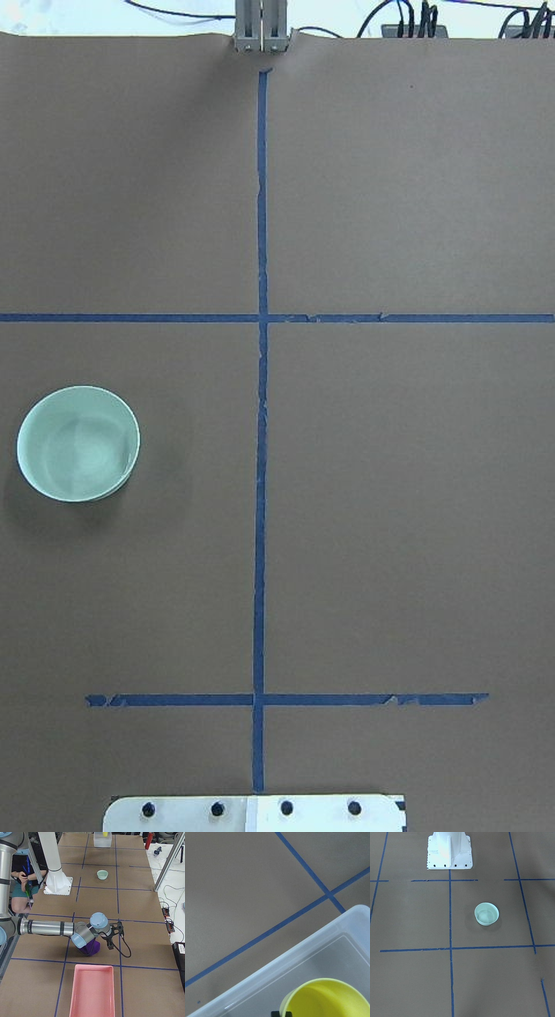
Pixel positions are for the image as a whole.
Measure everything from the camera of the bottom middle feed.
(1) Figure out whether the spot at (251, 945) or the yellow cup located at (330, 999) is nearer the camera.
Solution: It looks like the yellow cup located at (330, 999) is nearer.
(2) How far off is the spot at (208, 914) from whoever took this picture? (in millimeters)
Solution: The depth is 375 millimeters.
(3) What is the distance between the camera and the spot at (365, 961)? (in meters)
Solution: I'd say 0.307 meters.
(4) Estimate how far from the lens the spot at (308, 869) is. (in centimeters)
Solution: The spot at (308, 869) sits about 37.1 centimeters away.
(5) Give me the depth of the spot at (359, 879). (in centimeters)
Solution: Looks like 35.0 centimeters.
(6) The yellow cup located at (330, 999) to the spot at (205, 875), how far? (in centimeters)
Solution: Estimated: 35.8 centimeters.
